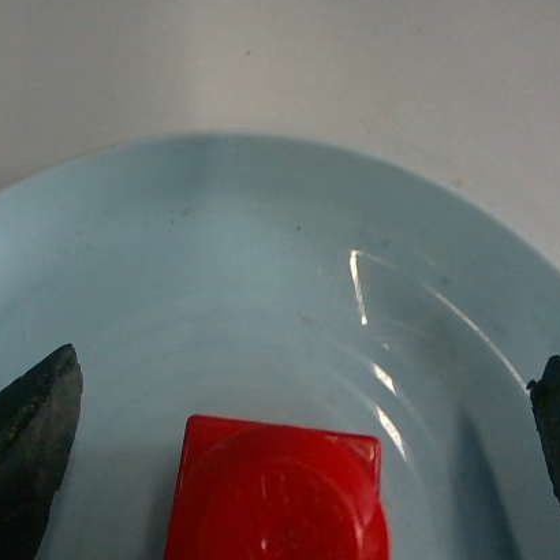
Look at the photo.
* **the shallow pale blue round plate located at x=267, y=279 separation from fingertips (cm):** 3.7
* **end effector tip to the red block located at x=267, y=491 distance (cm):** 3.3
